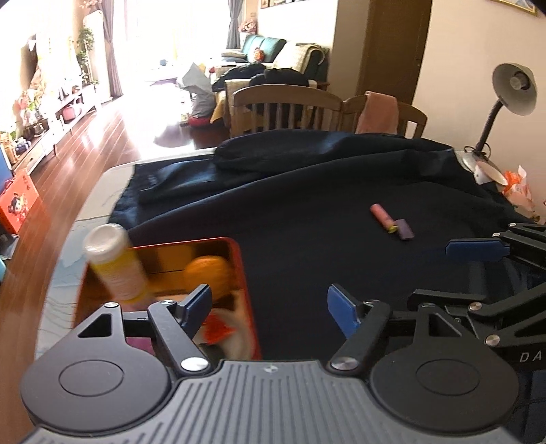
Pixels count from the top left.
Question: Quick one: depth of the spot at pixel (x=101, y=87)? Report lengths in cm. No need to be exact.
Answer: 314 cm or so.

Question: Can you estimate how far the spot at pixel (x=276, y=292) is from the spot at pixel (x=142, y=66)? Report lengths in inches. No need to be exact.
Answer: I get 188 in.

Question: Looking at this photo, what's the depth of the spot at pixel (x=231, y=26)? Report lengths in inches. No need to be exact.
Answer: It's 135 in away.

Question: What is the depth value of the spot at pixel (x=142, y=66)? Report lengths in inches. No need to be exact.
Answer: Close to 134 in.

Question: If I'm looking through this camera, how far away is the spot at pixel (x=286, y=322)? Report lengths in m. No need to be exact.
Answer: Approximately 0.28 m.

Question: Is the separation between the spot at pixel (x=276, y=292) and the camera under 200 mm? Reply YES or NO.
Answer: NO.

